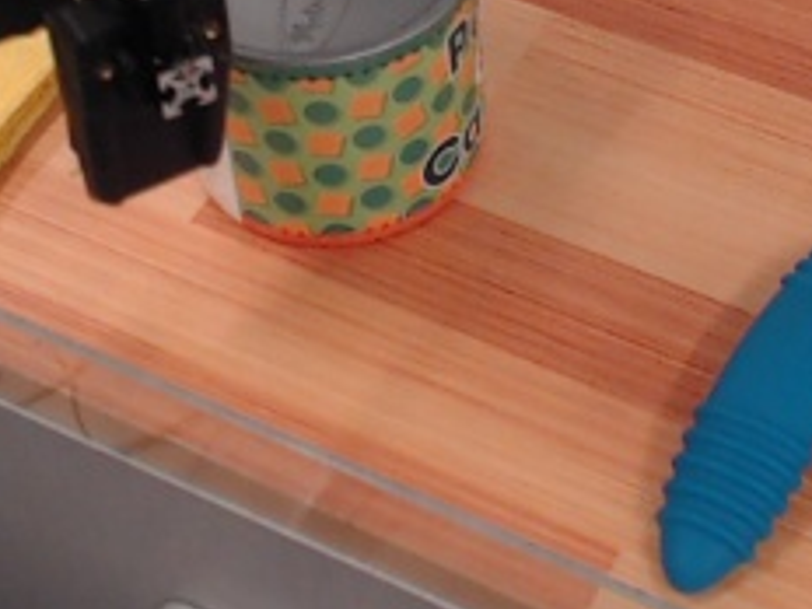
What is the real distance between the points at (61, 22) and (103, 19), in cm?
0.8
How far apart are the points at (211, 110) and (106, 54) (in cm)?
3.4
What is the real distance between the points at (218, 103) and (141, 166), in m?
0.02
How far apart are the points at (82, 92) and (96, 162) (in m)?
0.02
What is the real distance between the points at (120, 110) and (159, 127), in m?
0.02
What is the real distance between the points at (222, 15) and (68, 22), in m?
0.03
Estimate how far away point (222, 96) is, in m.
0.39
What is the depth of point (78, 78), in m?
0.37
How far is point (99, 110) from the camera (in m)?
0.37
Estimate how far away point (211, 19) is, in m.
0.38
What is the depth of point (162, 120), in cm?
39.5
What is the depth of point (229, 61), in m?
0.38
